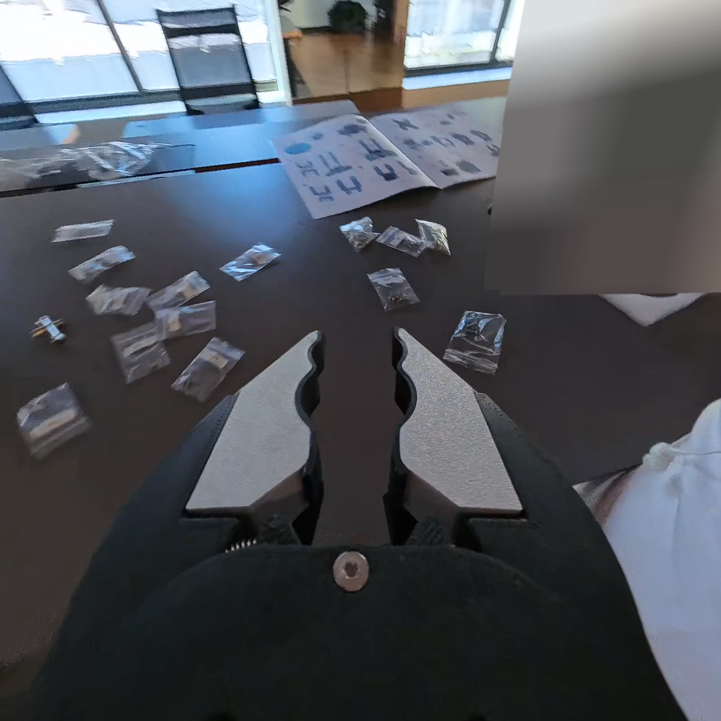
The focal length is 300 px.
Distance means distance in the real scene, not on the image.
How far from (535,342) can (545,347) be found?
0.033ft

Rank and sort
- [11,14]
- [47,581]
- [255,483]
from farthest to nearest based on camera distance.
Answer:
[11,14]
[47,581]
[255,483]

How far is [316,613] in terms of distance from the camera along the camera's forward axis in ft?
0.149

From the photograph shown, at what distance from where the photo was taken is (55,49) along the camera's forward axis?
233.2 centimetres

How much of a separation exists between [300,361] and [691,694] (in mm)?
266

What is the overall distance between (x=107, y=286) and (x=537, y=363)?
479mm

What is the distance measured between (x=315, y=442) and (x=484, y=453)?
0.043m

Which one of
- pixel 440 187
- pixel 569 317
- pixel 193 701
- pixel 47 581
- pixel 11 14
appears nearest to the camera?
pixel 193 701

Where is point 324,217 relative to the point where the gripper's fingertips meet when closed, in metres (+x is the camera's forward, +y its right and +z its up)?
(0.277, -0.051, 0.189)

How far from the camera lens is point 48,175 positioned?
49.2 centimetres

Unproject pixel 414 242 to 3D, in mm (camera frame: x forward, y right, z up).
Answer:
(393, 70, 154)

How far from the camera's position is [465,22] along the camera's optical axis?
9.299 ft

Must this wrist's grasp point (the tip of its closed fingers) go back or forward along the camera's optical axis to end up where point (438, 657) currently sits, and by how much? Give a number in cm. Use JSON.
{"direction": "back", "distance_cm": 11.1}

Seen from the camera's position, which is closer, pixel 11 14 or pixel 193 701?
pixel 193 701

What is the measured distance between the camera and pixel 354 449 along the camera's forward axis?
24.7 cm

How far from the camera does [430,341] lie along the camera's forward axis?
0.307 metres

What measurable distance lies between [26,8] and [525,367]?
4.019 metres

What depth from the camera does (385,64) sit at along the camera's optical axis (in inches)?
94.19

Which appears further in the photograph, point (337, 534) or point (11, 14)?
point (11, 14)

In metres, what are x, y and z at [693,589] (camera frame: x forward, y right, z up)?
(0.171, 0.189, -0.130)

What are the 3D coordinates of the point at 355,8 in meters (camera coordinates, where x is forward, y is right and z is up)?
(2.174, -0.039, 2.530)

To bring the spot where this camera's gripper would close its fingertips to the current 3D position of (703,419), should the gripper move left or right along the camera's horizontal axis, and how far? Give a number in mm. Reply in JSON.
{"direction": "right", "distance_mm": 252}

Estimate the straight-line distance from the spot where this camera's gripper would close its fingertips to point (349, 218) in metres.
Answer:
0.333

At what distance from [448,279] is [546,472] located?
317mm

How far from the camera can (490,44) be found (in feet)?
9.862

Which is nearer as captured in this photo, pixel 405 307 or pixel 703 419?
pixel 703 419

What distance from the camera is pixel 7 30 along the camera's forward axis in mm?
2204
